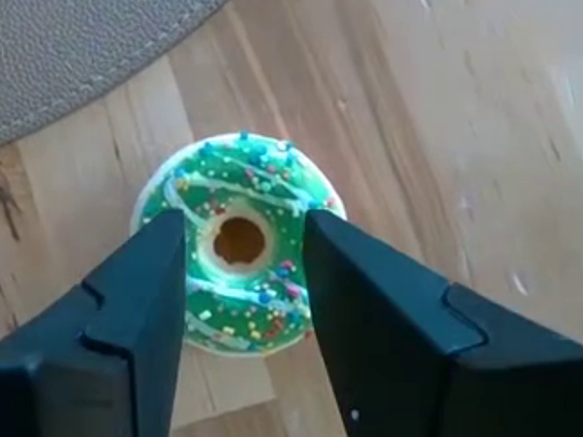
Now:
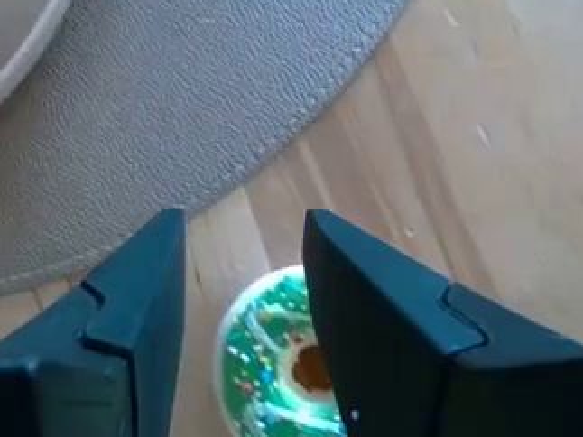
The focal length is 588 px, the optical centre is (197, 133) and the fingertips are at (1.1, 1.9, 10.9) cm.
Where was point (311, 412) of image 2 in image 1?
[230, 283]
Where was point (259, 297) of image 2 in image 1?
[177, 165]
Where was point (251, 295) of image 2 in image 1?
[170, 165]
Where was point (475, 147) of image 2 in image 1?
[415, 13]
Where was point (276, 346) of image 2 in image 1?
[196, 217]
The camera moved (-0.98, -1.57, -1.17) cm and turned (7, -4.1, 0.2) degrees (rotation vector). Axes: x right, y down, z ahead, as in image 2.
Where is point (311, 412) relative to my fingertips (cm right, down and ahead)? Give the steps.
Same point in image 1: (230, 283)
Lens distortion: small
With the camera's turn undone = (230, 283) rotated by (-7, 4.1, -0.2) degrees = (275, 364)
Shift in y = 364 − 412 = -48 px
Pixels from centre = 364 − 133 = 231 px
Depth = (focal length × move down − pixels from centre × move ahead) ÷ shift = (588 × (-1.57) − 231 × (-1.17)) ÷ (-48) = (-923.16 − (-270.27)) ÷ (-48) = -652.89 ÷ (-48) = 13.6 cm
Right of the camera = (x − centre x) × depth ÷ focal length = (311 − 197) × 13.6 ÷ 588 = 2.6 cm
Down from the camera = (y − centre y) × depth ÷ focal length = (412 − 133) × 13.6 ÷ 588 = 6.5 cm
Offset = (right, down, depth) − fingertips = (2.6, 6.5, 13.6) − (1.1, 1.9, 10.9) = (1.5, 4.6, 2.7) cm
Between the fingers? no
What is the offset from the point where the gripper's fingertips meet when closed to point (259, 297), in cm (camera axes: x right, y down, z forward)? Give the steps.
Same point in image 1: (177, 165)
Lens distortion: small
With the camera's turn undone = (177, 165) rotated by (-7, 4.1, -0.2) degrees = (219, 238)
Shift in y = 238 − 297 = -59 px
Pixels from centre = 238 − 133 = 105 px
Depth = (focal length × move down − pixels from centre × move ahead) ÷ shift = (588 × (-1.57) − 105 × (-1.17)) ÷ (-59) = (-923.16 − (-122.85)) ÷ (-59) = -800.31 ÷ (-59) = 13.6 cm
Right of the camera = (x − centre x) × depth ÷ focal length = (259 − 197) × 13.6 ÷ 588 = 1.4 cm
Down from the camera = (y − centre y) × depth ÷ focal length = (297 − 133) × 13.6 ÷ 588 = 3.8 cm
Offset = (right, down, depth) − fingertips = (1.4, 3.8, 13.6) − (1.1, 1.9, 10.9) = (0.3, 1.9, 2.7) cm
Between the fingers? no
